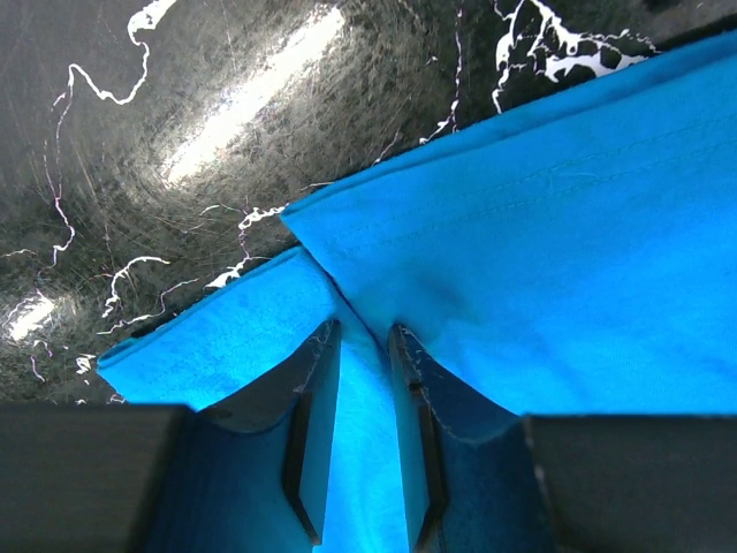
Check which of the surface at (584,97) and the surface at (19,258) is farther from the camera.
the surface at (19,258)

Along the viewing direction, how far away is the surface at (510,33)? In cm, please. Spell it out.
eleven centimetres

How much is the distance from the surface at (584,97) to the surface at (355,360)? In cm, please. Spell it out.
ten centimetres

